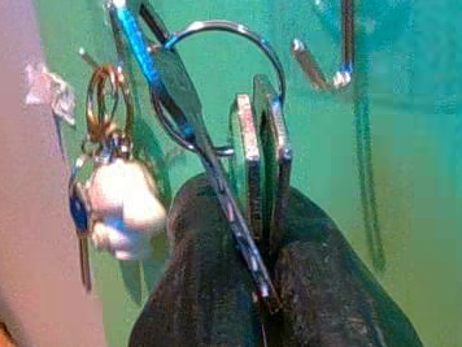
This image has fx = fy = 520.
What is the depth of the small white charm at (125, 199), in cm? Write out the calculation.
Physical span ≈ 4.0 cm
Edge pixels: (122, 159), (131, 259)
Span in the image = sqrt((131 - 122)^2 + (259 - 159)^2) = 100 px
Distance from the camera = focal length * physical span / span in the image = 520 * 4.0 / 100 = 20.8 cm
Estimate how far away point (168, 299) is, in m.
0.067
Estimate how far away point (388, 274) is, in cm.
13.2
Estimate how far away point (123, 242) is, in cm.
20.5
